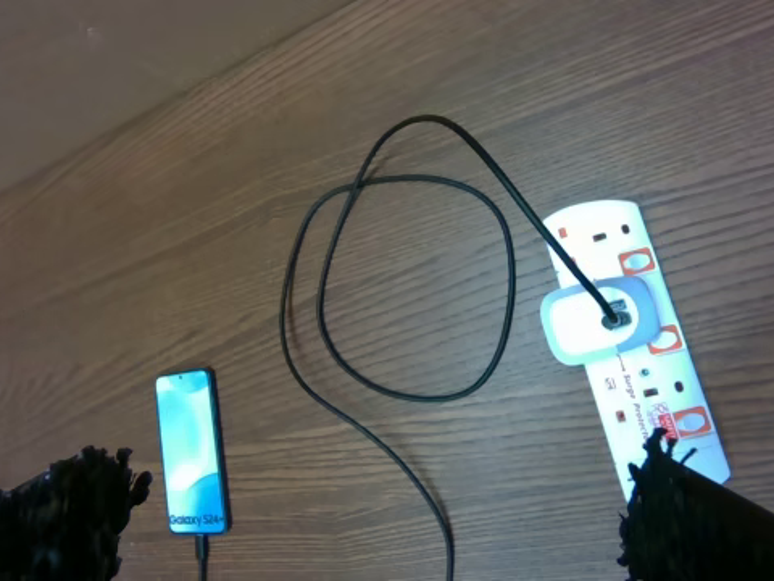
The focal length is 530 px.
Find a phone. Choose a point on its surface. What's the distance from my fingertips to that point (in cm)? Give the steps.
Where the fingertips would meet: at (383, 480), depth ≈ 9.5 cm
Phone: at (186, 389), depth ≈ 52.9 cm
Ahead = object depth - fingertip depth = 52.9 - 9.5 = 43.4 cm
Right of the fingertips ≈ -20.0 cm
Down from the fingertips ≈ 6.8 cm
Total distance = sqrt(ahead^2 + right^2 + down^2) = sqrt(43.4^2 + (-20.0)^2 + 6.8^2) = 48.3 cm
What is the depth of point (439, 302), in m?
0.436
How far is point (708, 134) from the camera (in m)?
0.365
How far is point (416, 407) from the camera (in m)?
0.438
